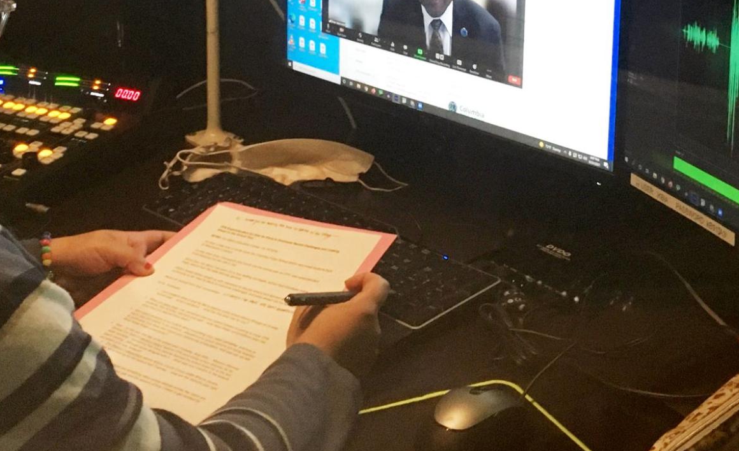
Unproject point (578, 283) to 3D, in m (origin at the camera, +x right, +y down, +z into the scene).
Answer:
(0.20, 0.05, 1.09)

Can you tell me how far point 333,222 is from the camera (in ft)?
3.84

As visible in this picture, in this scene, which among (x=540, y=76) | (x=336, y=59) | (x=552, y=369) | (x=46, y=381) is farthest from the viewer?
(x=336, y=59)

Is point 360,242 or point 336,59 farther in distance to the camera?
point 336,59

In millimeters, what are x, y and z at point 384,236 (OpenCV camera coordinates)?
(15, 10, 1141)

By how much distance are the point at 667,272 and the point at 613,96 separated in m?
0.18

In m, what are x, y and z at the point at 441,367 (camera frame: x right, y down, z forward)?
(0.06, 0.12, 0.97)

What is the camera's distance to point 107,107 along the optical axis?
4.52 ft

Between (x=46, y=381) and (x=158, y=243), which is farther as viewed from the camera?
(x=158, y=243)

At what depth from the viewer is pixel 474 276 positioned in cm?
109

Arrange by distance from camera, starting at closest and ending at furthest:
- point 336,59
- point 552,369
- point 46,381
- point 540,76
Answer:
point 46,381 < point 552,369 < point 540,76 < point 336,59

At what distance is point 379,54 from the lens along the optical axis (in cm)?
132

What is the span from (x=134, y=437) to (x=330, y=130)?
30.8 inches

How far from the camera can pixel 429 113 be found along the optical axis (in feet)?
4.24

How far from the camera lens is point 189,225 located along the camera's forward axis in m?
1.17

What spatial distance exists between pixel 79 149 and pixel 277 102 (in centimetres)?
33

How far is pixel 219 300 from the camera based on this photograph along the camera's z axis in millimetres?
1013

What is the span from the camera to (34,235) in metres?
1.13

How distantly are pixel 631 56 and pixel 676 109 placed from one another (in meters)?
0.07

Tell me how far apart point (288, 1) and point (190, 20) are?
0.18m

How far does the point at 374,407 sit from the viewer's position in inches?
35.8

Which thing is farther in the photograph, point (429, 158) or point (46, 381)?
point (429, 158)

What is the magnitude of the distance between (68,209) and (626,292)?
0.58 meters
